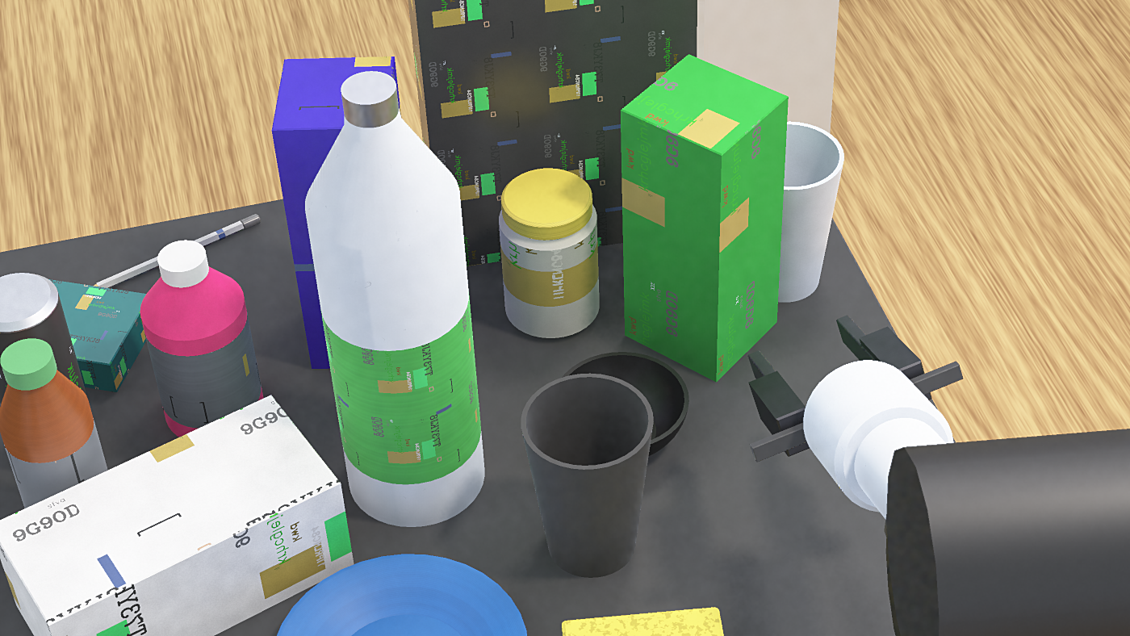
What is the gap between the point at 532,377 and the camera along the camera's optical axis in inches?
54.25

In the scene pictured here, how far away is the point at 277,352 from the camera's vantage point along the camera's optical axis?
1.404 m

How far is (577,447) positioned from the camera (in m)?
1.252

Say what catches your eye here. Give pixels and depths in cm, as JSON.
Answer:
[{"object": "pencil", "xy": [203, 240], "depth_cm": 148.2}]

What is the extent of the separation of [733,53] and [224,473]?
138.2 cm

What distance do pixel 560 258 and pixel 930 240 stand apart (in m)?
1.317

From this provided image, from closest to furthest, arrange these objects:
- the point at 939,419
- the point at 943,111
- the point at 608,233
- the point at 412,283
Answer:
the point at 939,419
the point at 412,283
the point at 608,233
the point at 943,111

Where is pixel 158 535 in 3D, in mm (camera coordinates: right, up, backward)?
(-236, -126, -1185)

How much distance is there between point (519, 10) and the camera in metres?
1.320

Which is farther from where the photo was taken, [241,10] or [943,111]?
[241,10]

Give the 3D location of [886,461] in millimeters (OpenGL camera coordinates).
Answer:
(163, -72, -1031)

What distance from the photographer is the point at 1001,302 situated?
2.491 meters

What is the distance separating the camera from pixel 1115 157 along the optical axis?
2.684 metres

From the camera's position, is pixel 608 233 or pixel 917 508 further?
pixel 608 233

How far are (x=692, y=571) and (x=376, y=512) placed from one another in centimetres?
20.2

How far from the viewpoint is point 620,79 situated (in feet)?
4.506

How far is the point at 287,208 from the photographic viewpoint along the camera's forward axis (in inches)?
50.85

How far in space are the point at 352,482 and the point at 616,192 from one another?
0.980ft
